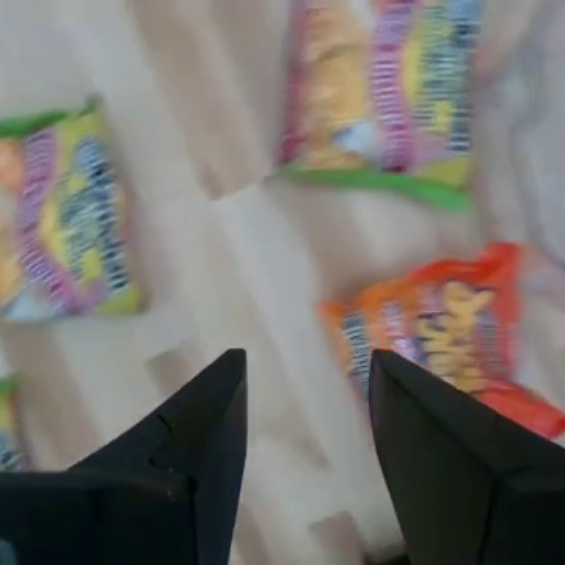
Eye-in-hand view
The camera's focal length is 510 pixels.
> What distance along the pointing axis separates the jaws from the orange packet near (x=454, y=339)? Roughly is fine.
17 cm
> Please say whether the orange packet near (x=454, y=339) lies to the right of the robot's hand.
yes
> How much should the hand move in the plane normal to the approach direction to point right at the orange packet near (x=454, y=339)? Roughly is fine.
right 10 cm and down 8 cm
